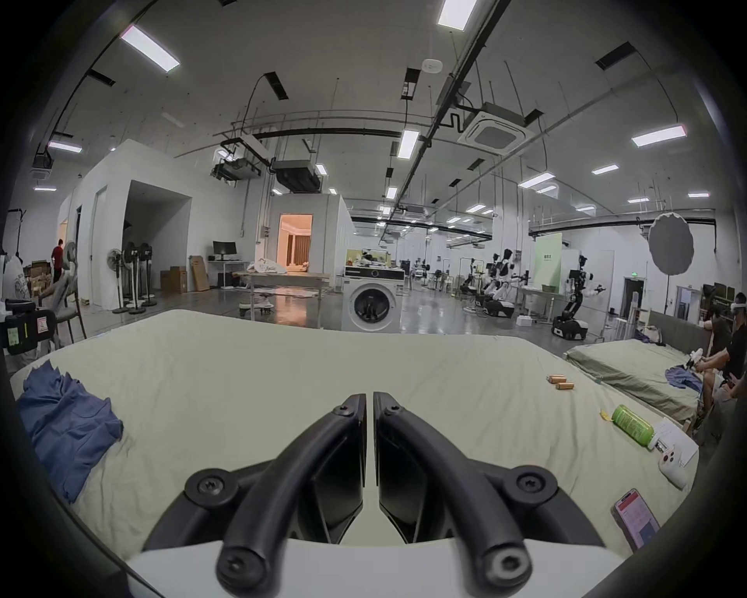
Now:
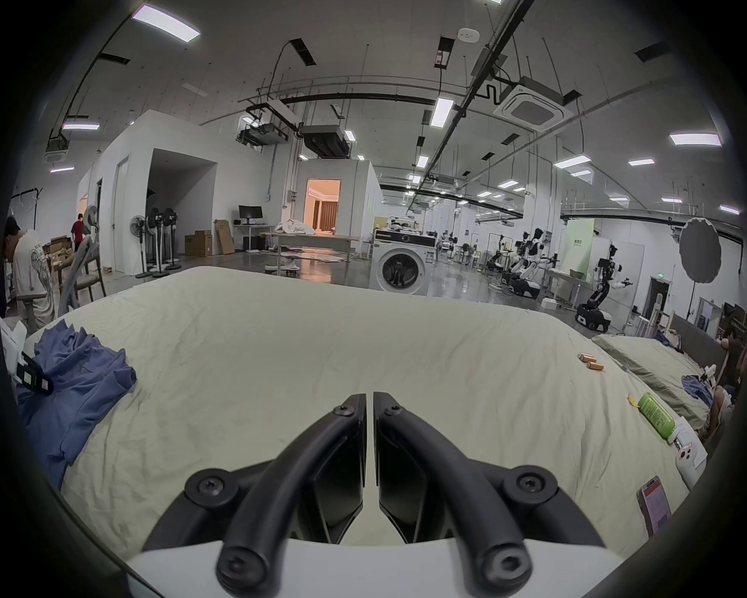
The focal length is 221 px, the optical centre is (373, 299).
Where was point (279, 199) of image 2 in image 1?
[252, 234]
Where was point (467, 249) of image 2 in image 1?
[440, 275]
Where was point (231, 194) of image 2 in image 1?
[206, 230]
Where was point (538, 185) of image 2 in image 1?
[505, 206]
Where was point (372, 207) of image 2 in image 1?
[345, 239]
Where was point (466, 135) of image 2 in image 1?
[433, 164]
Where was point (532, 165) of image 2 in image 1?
[498, 187]
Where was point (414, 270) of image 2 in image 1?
[386, 304]
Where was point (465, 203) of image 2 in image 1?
[435, 230]
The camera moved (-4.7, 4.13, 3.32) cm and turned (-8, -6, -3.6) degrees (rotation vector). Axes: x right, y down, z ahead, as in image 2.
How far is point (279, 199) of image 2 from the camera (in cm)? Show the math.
Match in image 1: (252, 234)
Lens distortion: too large to triangulate
Estimated depth: about 576.0 cm
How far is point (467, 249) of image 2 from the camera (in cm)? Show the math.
Match in image 1: (440, 275)
Lens distortion: small
Without the rotation = (440, 275) rotated by (8, 6, 3.6) degrees = (471, 247)
Disparity in x = 471 - 467 = 4 px, too small to triangulate
Estimated depth: about 726.5 cm
